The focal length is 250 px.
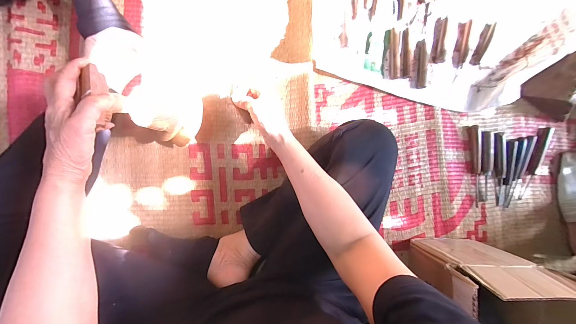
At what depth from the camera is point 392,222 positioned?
1.814 ft

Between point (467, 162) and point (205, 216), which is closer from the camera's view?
point (205, 216)

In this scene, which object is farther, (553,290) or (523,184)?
(523,184)

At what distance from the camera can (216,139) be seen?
51.0cm

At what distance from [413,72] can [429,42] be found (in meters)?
0.073

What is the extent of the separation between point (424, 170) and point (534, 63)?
30.1 cm

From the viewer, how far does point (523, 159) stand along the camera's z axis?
55.9 centimetres

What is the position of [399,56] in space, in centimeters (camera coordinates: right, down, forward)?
(24.0, -22.7, 53.0)

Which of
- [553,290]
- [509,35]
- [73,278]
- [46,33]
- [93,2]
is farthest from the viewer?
[509,35]

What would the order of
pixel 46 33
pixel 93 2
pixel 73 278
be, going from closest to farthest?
pixel 73 278
pixel 93 2
pixel 46 33

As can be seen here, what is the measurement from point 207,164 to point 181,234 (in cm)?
15.0

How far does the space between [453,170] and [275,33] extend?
1.629 feet

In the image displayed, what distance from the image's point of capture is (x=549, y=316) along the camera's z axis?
38.7 cm

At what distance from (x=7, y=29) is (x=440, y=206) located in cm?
92.8

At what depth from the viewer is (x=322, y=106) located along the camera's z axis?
532 millimetres

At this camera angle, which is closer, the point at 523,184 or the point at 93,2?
the point at 93,2

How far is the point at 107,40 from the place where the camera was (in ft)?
1.426

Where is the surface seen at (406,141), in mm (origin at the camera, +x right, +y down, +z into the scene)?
(266, -45, 552)

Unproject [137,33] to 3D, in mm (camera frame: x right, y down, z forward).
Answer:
(-287, -245, 472)

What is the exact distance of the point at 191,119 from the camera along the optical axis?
1.458 ft

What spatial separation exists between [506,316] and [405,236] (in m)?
0.203

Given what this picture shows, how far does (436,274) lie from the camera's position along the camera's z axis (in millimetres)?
450

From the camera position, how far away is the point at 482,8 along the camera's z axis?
21.11 inches
